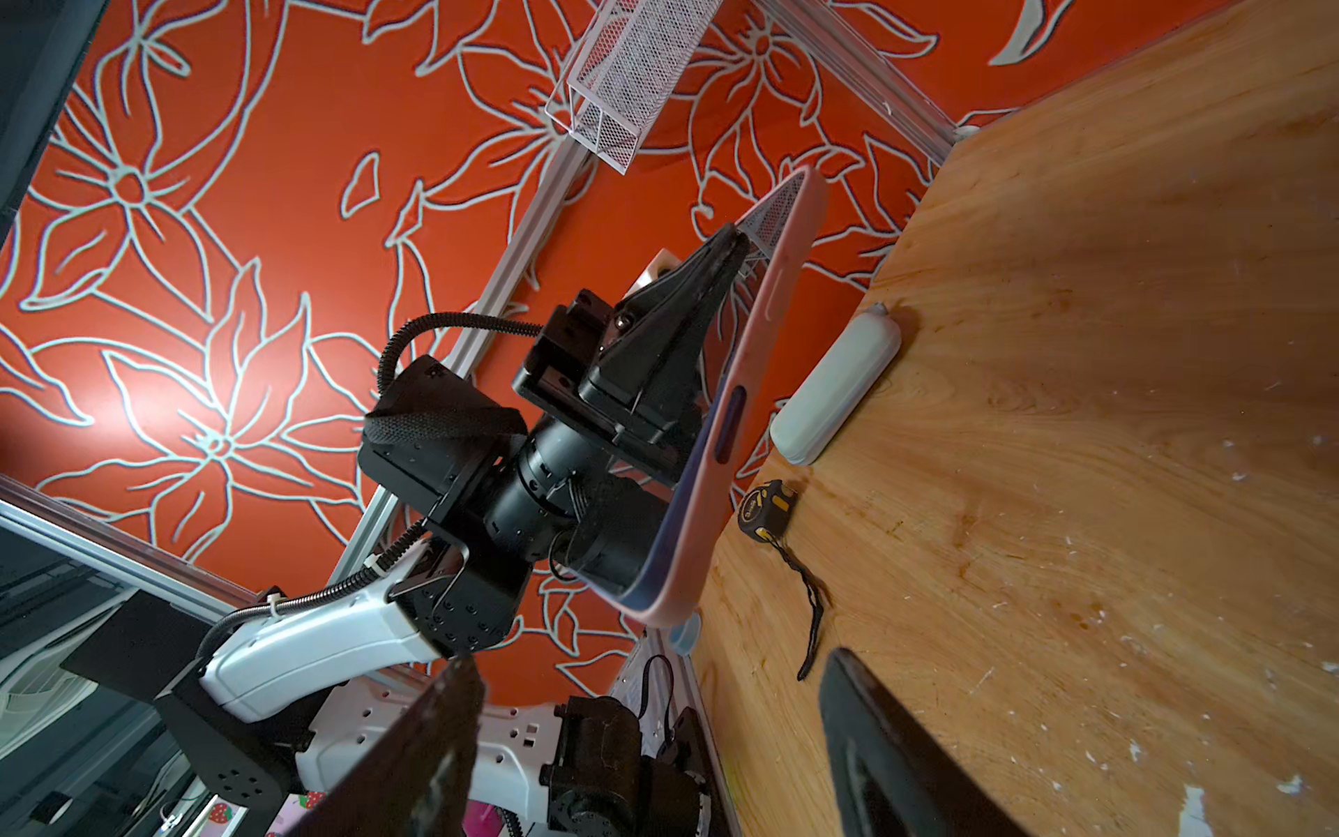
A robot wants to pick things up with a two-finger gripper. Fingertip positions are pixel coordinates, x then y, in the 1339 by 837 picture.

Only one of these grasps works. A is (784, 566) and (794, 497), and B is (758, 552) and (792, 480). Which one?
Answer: B

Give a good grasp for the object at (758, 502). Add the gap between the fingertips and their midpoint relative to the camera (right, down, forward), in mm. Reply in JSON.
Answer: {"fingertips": [[757, 552], [794, 479]], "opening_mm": 90, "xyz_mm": [141, 117, 550]}

